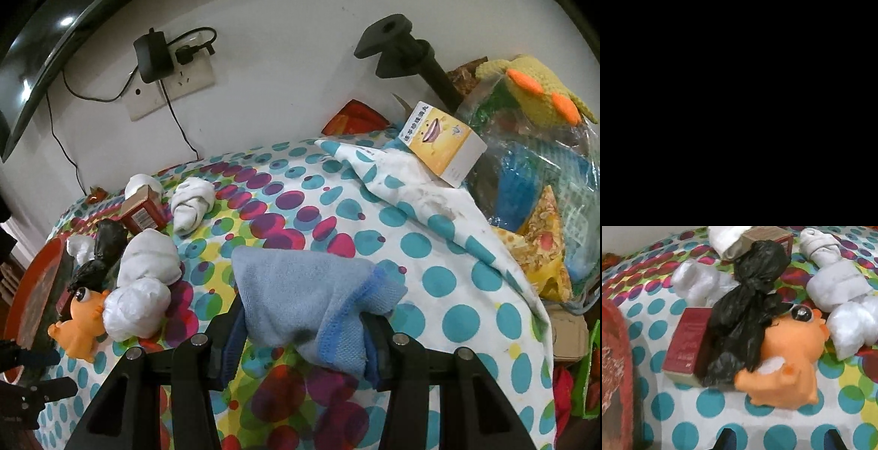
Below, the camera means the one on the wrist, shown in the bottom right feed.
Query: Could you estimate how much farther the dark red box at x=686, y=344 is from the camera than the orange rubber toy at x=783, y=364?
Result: roughly 0.039 metres
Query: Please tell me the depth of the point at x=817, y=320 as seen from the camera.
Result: roughly 0.133 metres
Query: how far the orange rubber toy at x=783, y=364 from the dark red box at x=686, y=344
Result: roughly 0.076 metres
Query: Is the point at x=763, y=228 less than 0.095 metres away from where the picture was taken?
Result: nope
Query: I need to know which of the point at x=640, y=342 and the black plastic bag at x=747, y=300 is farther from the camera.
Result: the point at x=640, y=342
